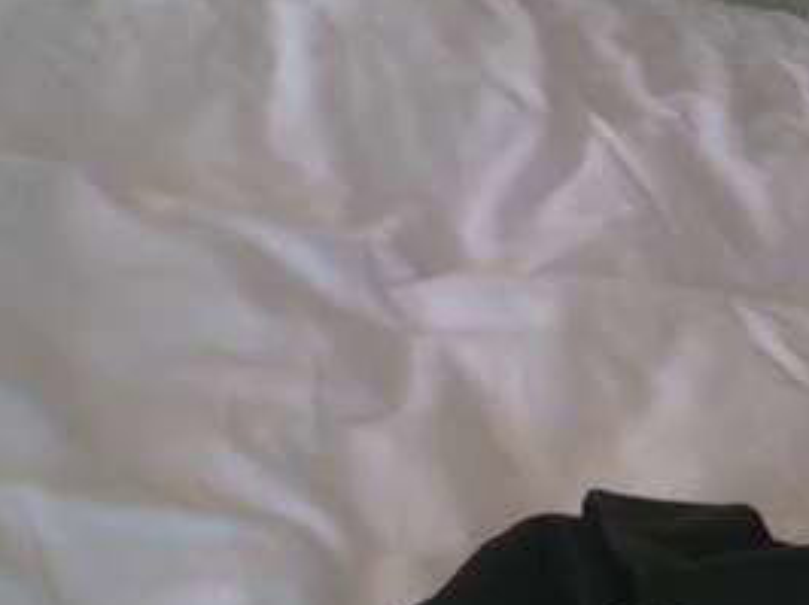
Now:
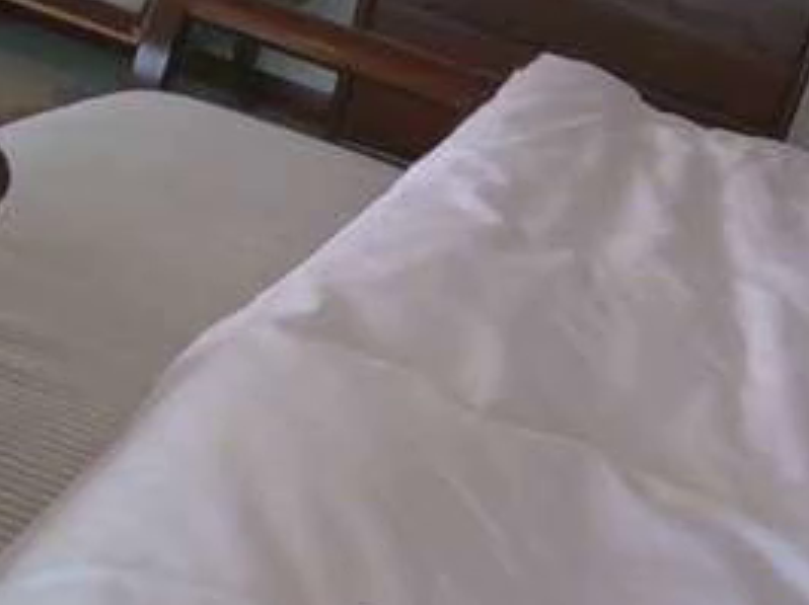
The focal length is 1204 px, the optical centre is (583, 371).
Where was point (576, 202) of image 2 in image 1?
out of view
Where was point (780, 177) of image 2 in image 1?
out of view
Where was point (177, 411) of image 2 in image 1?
out of view
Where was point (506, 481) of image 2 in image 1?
out of view
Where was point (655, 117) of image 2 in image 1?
out of view
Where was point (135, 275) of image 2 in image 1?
out of view
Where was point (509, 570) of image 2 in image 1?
out of view
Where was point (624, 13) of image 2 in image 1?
out of view
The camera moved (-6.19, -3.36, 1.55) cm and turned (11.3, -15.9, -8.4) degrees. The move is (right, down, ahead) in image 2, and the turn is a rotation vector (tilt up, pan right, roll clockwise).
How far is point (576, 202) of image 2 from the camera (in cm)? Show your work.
In image 1: out of view, so can't triangulate
Estimated depth ≈ 92.6 cm
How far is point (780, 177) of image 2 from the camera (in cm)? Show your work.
In image 1: out of view, so can't triangulate
Estimated depth ≈ 137.1 cm
